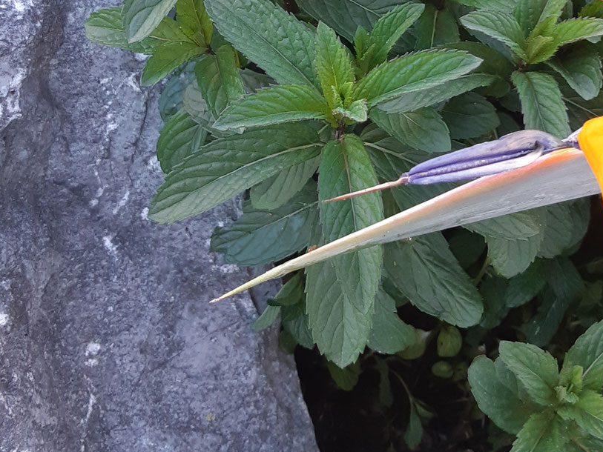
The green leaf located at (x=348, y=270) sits 53.8 centimeters from the camera.
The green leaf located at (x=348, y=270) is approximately 2.3 centimeters in width.
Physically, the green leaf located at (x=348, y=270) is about 8.2 centimeters in length.
